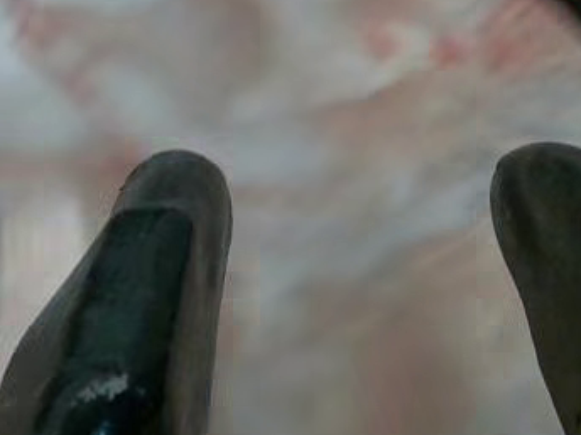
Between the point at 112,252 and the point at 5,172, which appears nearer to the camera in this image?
the point at 112,252

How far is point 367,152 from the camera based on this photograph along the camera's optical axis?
0.602 ft

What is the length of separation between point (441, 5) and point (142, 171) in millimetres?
179

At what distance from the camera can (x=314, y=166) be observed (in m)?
0.18

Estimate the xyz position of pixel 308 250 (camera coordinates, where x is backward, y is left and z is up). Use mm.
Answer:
(-157, -4, -7)

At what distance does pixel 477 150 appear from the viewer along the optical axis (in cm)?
19.5

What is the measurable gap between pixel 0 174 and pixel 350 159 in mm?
86

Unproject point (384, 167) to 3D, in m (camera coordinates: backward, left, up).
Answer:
(-0.181, -0.025, 0.013)

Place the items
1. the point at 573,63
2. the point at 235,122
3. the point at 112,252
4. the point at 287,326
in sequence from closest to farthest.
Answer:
the point at 112,252, the point at 287,326, the point at 235,122, the point at 573,63

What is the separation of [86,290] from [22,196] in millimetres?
94

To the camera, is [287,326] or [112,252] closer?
[112,252]

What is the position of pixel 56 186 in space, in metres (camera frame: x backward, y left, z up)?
(-0.152, 0.053, 0.007)

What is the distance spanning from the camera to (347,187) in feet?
0.57

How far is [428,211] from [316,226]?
31 mm

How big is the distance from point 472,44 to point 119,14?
116 millimetres

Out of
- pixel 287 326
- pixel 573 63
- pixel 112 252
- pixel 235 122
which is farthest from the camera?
pixel 573 63

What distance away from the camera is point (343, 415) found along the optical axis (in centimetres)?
13.2

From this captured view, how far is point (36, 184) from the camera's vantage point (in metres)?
0.15

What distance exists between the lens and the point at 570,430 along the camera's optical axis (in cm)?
8.4

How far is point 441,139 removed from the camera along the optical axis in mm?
194

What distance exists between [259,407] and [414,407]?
3.1 cm

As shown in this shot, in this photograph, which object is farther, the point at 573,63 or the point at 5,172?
the point at 573,63

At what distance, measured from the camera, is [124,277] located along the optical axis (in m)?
0.06
